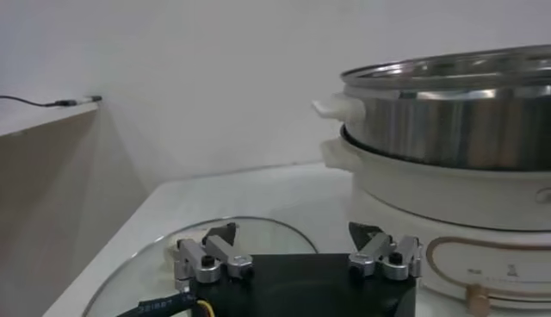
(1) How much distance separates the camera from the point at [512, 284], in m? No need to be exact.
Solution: Looks like 0.25m.
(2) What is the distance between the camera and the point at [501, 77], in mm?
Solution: That's 196mm.
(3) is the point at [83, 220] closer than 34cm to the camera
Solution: No.
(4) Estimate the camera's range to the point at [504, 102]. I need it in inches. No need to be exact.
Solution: 8in, roughly.
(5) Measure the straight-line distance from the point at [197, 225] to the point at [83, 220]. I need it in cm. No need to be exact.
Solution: Estimated: 44cm.
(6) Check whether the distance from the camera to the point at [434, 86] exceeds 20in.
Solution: No.
